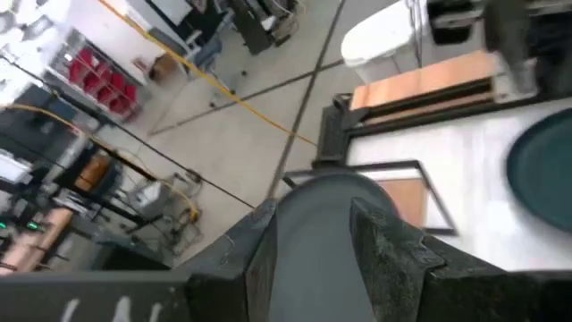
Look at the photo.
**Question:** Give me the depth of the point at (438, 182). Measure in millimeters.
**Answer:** Roughly 460 millimeters from the viewpoint.

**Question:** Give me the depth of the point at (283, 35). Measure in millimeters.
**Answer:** Roughly 3345 millimeters from the viewpoint.

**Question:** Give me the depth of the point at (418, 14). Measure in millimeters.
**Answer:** Roughly 971 millimeters from the viewpoint.

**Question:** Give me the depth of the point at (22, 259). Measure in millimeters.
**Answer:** Roughly 1832 millimeters from the viewpoint.

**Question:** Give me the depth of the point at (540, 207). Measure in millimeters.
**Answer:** Roughly 353 millimeters from the viewpoint.

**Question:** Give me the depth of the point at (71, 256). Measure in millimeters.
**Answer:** Roughly 2090 millimeters from the viewpoint.

